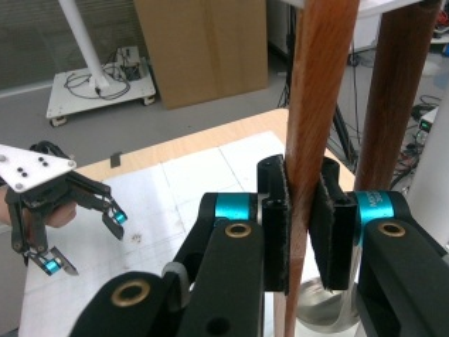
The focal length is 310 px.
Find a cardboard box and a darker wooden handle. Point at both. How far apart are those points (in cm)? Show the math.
Cardboard box: at (204, 43), depth ≈ 185.6 cm
Darker wooden handle: at (395, 91), depth ≈ 11.2 cm
Difference across the image ≈ 83.9 cm
Depth difference = 185.6 - 11.2 = 174.4 cm
Total distance = √(difference across the image² + depth difference²) = √(83.9² + 174.4²) = 193.5 cm
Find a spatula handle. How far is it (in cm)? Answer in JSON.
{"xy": [313, 91], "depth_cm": 7.2}
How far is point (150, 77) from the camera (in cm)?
219.0
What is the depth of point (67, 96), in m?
2.046
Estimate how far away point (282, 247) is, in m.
0.081
